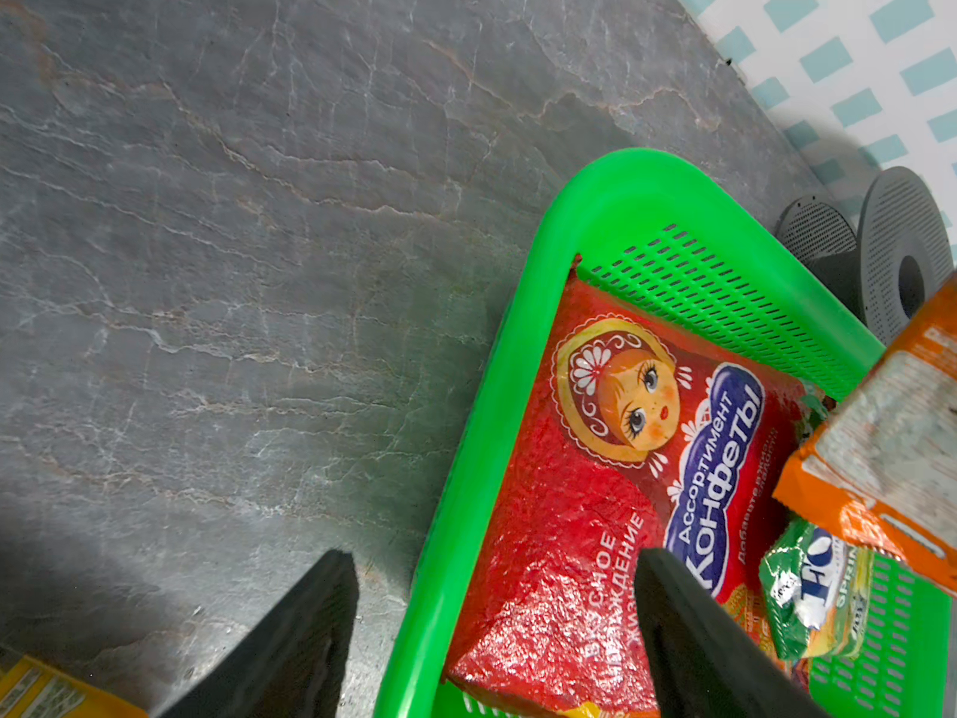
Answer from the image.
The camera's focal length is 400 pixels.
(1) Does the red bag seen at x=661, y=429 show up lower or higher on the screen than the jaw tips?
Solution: higher
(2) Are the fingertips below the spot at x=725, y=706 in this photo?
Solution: no
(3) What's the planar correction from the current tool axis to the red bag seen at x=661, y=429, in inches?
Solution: 3.5 to the right; 1.5 down
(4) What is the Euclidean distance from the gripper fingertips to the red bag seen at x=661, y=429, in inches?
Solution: 5.6
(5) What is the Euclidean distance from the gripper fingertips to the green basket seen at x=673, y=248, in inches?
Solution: 6.9
